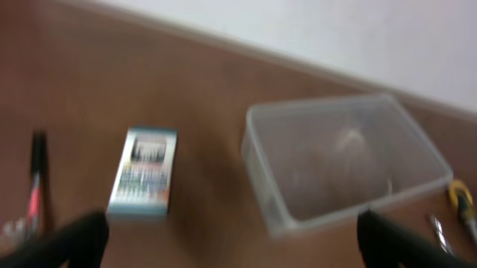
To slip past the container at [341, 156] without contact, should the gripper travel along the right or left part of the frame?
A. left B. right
A
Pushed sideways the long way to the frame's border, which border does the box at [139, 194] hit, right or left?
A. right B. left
A
